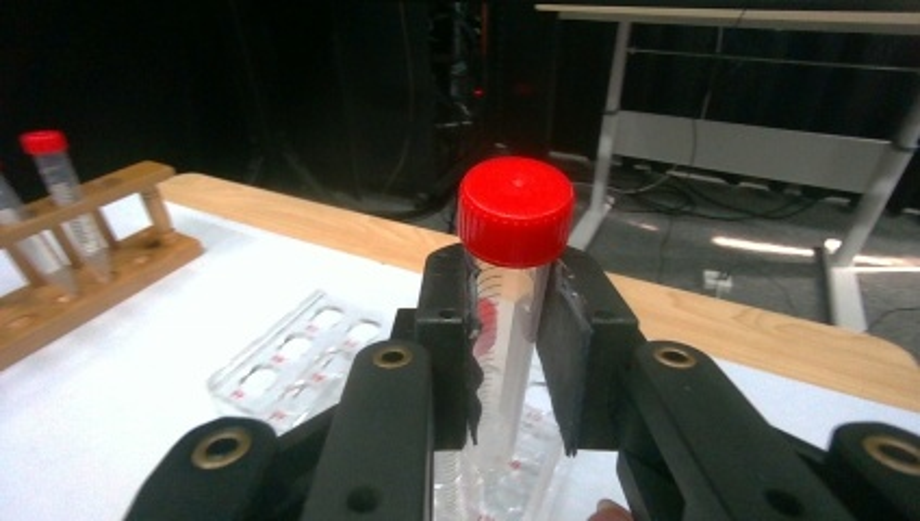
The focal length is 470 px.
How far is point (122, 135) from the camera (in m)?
1.21
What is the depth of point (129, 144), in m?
1.23
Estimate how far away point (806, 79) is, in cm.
152.0
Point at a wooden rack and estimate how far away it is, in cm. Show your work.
Pixel: (42, 311)
Edges: (46, 197), (108, 307)
Size in the image = sqrt((108 - 46)^2 + (307 - 197)^2) = 126 px
Actual size ≈ 9.0 cm
Depth = focal length * actual size / size in the image = 470 * 9.0 / 126 = 33.6 cm
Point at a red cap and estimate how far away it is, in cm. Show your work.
Pixel: (515, 189)
Edges: (458, 211), (571, 211)
Size in the image = 571 - 458 = 113 px
Actual size ≈ 1.7 cm
Depth = focal length * actual size / size in the image = 470 * 1.7 / 113 = 7.1 cm
